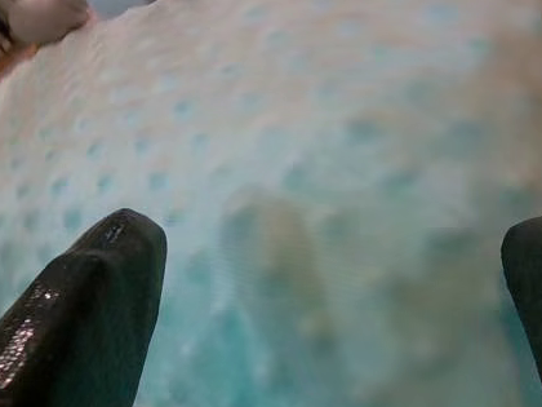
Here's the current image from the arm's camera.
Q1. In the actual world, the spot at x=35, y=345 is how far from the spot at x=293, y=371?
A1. approx 6.6 centimetres

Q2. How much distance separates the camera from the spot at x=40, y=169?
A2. It's roughly 22.6 centimetres from the lens.

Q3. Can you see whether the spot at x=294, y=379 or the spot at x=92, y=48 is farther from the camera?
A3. The spot at x=92, y=48 lies farther out.

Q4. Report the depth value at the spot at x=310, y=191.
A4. About 12.7 centimetres from the camera.

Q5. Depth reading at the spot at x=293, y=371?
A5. Close to 11.6 centimetres.

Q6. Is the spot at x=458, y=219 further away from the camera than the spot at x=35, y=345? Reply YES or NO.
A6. YES

